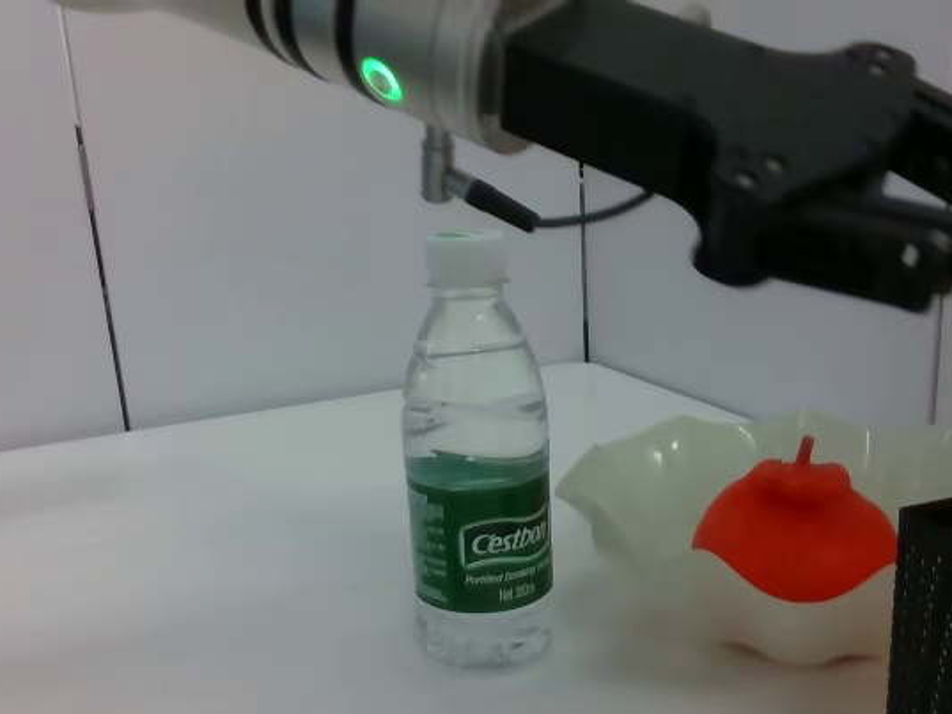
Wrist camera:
Prompt: Not the length, the width: how wide is the bottle?
Response: 58 mm

Prompt: Depth check: which is nearer the camera, the bottle or the fruit plate?
Response: the bottle

Prompt: Length of the bottle?
Response: 176 mm

Prompt: What's the depth to the orange?
Response: 440 mm

